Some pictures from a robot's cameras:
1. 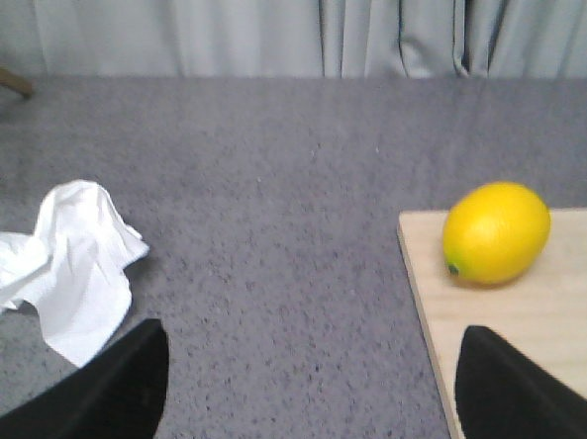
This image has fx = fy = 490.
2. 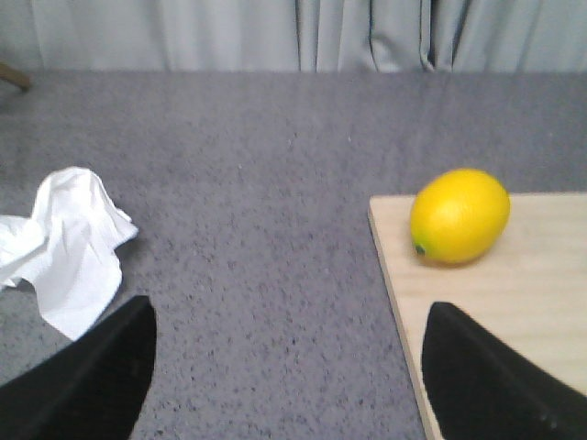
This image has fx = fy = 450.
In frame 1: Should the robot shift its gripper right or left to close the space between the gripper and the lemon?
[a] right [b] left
a
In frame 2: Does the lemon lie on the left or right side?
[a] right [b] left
a
